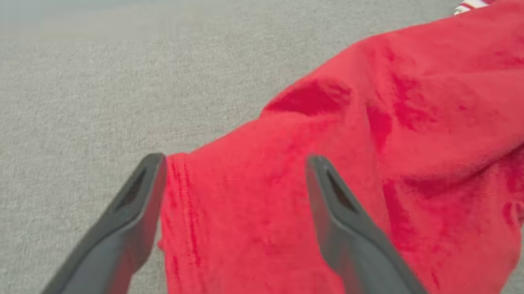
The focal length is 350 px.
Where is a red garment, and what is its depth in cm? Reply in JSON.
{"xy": [442, 113], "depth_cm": 20.9}
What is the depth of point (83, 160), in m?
0.245
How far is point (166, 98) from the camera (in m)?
0.279
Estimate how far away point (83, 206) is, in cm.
22.2
